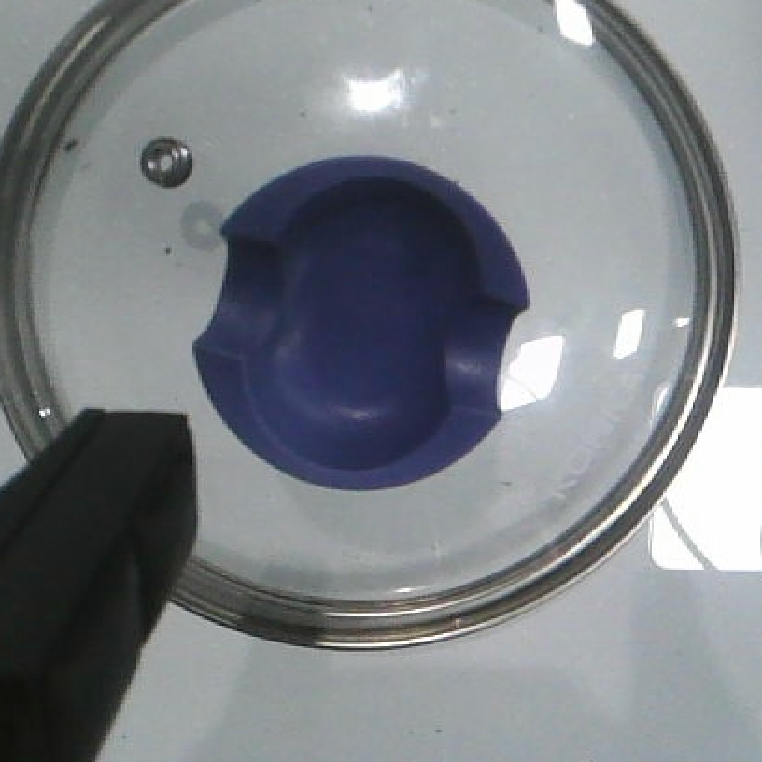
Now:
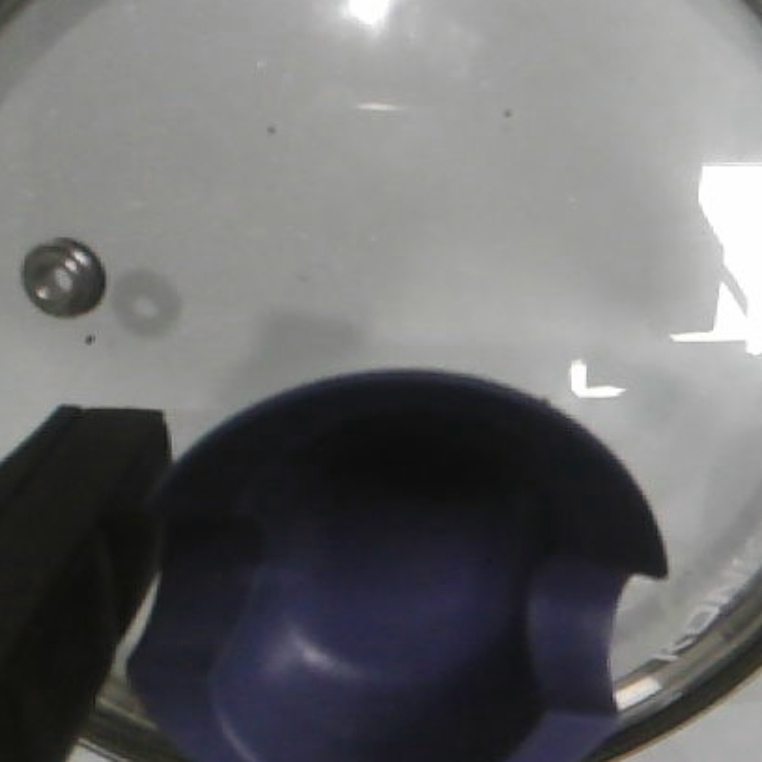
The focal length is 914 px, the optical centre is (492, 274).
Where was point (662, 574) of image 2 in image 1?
[524, 303]
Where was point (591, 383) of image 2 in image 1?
hidden
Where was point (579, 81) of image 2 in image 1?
[498, 90]
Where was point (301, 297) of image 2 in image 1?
hidden
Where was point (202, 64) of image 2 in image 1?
[263, 66]
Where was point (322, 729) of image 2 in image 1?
[310, 422]
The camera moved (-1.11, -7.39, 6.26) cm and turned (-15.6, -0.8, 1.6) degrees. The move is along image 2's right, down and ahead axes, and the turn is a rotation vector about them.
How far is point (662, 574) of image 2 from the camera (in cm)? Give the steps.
Match in image 1: (524, 303)
Lens distortion: small
Without the rotation = (524, 303) rotated by (15.6, 0.8, -1.6) degrees = (535, 49)
Parallax in y = 49 − 574 = -525 px
Pixels from centre = 49 − 274 = -225 px
Depth = (focal length × move down − pixels from centre × move ahead) ÷ parallax = (914 × (-7.39) − (-225) × 6.26) ÷ (-525) = (-6754.46 − (-1408.5)) ÷ (-525) = -5345.96 ÷ (-525) = 10.2 cm
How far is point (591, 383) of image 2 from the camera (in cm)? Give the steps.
Match in image 1: hidden, so can't triangulate
Depth ≈ 15.9 cm
